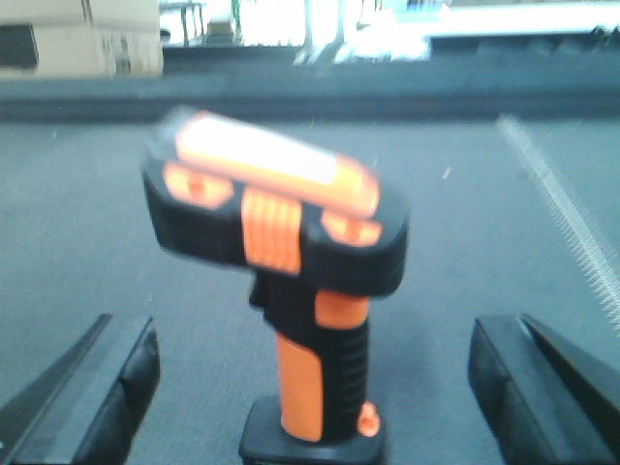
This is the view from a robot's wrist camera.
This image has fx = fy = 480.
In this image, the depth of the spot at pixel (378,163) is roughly 64cm.
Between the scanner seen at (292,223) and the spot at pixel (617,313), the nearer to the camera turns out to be the scanner seen at (292,223).
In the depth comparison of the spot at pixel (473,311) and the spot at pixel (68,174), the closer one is the spot at pixel (473,311).
